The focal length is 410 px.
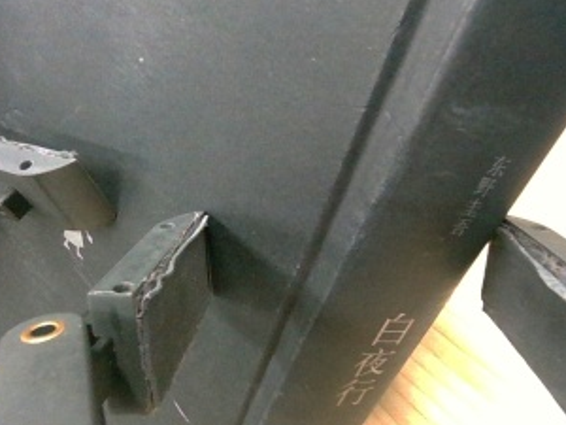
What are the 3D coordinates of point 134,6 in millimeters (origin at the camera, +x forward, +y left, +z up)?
(89, 31, 44)

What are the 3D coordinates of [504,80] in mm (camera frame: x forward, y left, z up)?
(58, -33, 20)

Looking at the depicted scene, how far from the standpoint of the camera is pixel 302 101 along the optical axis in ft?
0.236

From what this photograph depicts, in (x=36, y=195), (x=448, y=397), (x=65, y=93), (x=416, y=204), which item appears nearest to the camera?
(x=416, y=204)

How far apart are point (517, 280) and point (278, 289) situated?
0.046 meters

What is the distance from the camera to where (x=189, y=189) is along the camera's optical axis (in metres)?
0.091

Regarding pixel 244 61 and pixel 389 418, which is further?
pixel 389 418

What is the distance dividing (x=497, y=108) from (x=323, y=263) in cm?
3.8

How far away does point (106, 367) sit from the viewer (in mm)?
61

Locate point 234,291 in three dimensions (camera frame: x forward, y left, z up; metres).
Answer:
(0.087, 0.010, -0.017)

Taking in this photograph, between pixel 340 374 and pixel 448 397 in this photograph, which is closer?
pixel 340 374

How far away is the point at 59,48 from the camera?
122mm

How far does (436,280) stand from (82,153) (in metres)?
0.106

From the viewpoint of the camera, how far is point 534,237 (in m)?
0.072

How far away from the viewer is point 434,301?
81mm

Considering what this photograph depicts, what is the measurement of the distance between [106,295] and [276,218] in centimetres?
3.2

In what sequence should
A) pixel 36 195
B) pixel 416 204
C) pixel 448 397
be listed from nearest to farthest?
pixel 416 204
pixel 36 195
pixel 448 397

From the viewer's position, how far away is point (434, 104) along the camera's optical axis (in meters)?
0.059

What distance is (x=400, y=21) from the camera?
59 mm

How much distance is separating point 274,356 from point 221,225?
0.029 metres

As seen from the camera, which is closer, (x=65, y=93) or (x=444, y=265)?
(x=444, y=265)

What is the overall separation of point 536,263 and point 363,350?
0.037m

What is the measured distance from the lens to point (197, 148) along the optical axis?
88 millimetres
